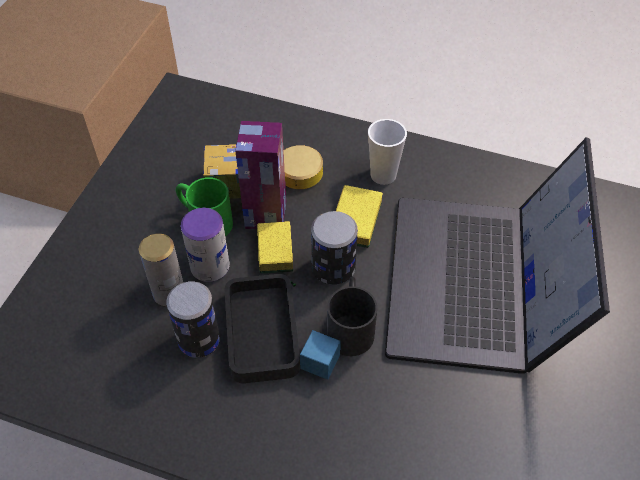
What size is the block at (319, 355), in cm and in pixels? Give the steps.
True size ≈ 6.2 cm
Endpoints: (312, 373), (327, 336)
Size in pixels = √((327 - 312)² + (373 - 336)²) = 40 px
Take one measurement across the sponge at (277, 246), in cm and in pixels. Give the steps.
True size ≈ 5.5 cm
Endpoints: (258, 248), (291, 246)
Size in pixels = √((291 - 258)² + (248 - 246)²) = 33 px
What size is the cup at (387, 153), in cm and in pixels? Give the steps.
True size ≈ 11.7 cm
Endpoints: (387, 119), (387, 183)
Size in pixels = 183 - 119 = 64 px
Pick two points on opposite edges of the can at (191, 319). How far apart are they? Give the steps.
True size ≈ 6.4 cm
Endpoints: (172, 323), (215, 315)
Size in pixels = √((215 - 172)² + (323 - 315)²) = 44 px
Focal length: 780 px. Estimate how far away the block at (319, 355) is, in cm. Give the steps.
Depth = focal length × true size / size in pixels = 780 × 6.2 / 40 = 120.9 cm
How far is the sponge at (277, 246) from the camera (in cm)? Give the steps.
Depth = focal length × true size / size in pixels = 780 × 5.5 / 33 = 130.0 cm
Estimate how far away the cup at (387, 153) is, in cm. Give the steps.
Depth = focal length × true size / size in pixels = 780 × 11.7 / 64 = 142.6 cm
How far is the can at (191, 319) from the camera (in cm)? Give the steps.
Depth = focal length × true size / size in pixels = 780 × 6.4 / 44 = 113.5 cm
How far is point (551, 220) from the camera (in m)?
1.257
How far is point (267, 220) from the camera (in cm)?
135.0
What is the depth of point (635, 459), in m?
1.120
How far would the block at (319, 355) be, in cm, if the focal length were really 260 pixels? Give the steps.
Depth = focal length × true size / size in pixels = 260 × 6.2 / 40 = 40.3 cm
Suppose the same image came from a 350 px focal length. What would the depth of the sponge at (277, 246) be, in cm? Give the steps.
Depth = focal length × true size / size in pixels = 350 × 5.5 / 33 = 58.3 cm
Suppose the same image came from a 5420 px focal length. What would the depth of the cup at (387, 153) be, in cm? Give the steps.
Depth = focal length × true size / size in pixels = 5420 × 11.7 / 64 = 990.8 cm
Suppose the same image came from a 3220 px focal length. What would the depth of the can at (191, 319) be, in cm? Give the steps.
Depth = focal length × true size / size in pixels = 3220 × 6.4 / 44 = 468.4 cm
